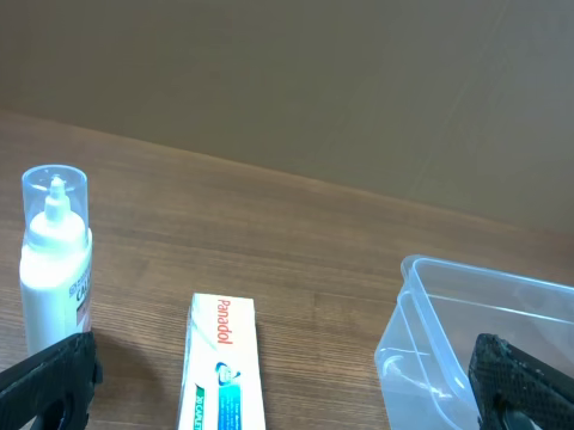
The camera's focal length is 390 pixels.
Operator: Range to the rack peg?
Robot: I can't spot any rack peg.
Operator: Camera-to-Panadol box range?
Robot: The camera is 25.6 centimeters from the Panadol box.
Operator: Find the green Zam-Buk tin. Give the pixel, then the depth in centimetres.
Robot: I can't find the green Zam-Buk tin in this picture.
